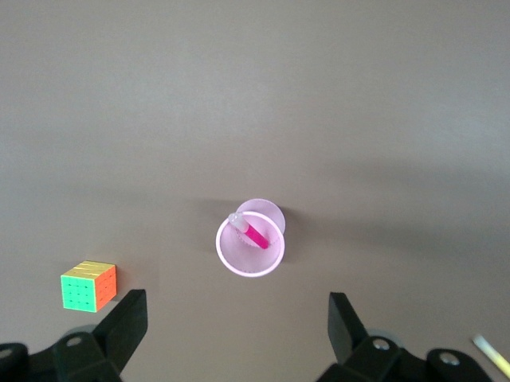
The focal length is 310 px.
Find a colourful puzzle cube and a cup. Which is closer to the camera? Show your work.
Colourful puzzle cube: pixel (88, 286), depth ≈ 49.7 cm
Cup: pixel (271, 258), depth ≈ 43.5 cm
Comparison: 43.5 < 49.7
Answer: cup
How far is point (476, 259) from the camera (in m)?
0.462
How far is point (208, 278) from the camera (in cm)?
52.7
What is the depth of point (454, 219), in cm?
45.5
